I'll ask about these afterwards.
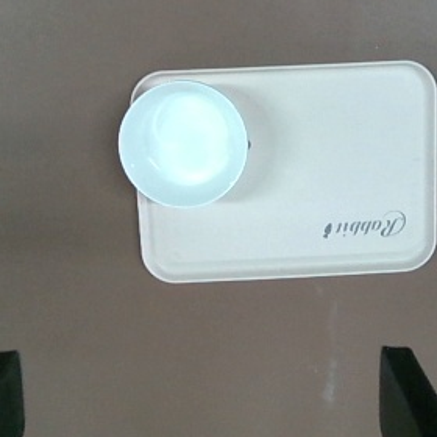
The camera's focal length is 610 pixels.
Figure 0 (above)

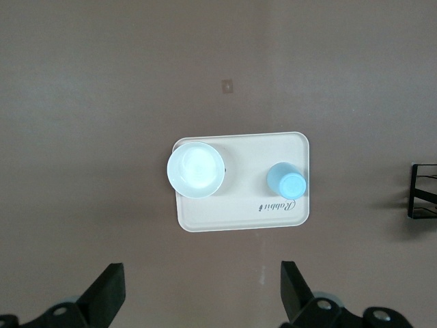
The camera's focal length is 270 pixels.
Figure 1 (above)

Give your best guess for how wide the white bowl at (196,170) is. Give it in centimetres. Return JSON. {"value_cm": 11.9}
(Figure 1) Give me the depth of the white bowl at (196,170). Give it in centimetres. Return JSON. {"value_cm": 58.4}
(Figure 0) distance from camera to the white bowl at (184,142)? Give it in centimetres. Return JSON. {"value_cm": 59.6}
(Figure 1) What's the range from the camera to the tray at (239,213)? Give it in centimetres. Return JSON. {"value_cm": 61.8}
